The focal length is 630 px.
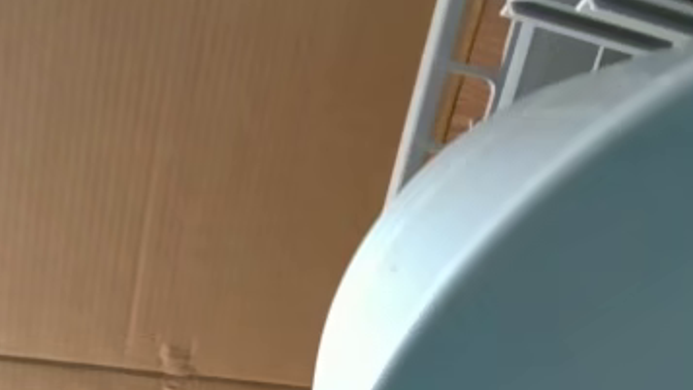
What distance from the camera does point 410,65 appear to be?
509mm

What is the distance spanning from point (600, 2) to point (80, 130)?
377 millimetres

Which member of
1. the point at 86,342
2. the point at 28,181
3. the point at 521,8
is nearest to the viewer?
the point at 521,8

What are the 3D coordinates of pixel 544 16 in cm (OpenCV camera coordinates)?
(7.7, -6.9, 25.6)

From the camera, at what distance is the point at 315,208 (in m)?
0.520

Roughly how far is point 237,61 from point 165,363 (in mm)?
259

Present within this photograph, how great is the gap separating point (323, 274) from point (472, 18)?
0.282 m

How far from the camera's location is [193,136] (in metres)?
0.483

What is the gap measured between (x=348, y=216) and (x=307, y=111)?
9.3 centimetres

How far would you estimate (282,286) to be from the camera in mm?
530

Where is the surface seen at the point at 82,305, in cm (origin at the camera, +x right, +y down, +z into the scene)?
(-21.4, 8.9, 49.4)

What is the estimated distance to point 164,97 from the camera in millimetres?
471

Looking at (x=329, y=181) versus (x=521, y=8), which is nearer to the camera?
(x=521, y=8)

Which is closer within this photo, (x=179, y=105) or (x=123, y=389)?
(x=179, y=105)

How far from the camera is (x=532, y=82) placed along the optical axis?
318 millimetres

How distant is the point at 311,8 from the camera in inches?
18.98

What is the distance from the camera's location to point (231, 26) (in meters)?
0.472

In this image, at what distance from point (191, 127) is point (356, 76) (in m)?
0.133

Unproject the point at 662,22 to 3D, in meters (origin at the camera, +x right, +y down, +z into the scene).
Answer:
(0.100, -0.054, 0.209)

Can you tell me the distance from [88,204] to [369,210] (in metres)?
0.224

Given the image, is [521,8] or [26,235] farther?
[26,235]

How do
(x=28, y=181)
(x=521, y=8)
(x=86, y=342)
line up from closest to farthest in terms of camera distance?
(x=521, y=8), (x=28, y=181), (x=86, y=342)

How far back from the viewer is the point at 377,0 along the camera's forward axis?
492 mm
